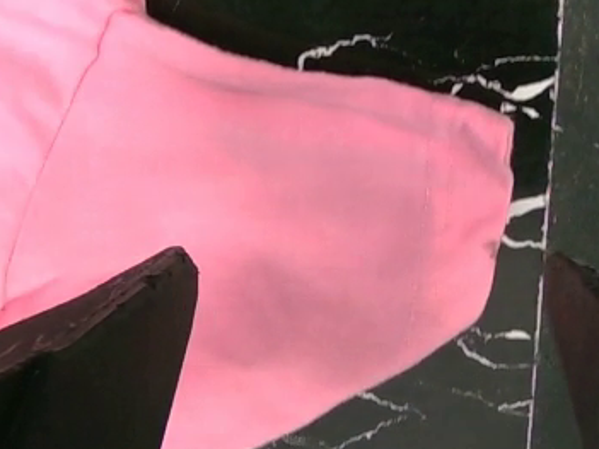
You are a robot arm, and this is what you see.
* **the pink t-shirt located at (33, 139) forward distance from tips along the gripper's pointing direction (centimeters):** 5.4
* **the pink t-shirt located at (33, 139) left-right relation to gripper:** left
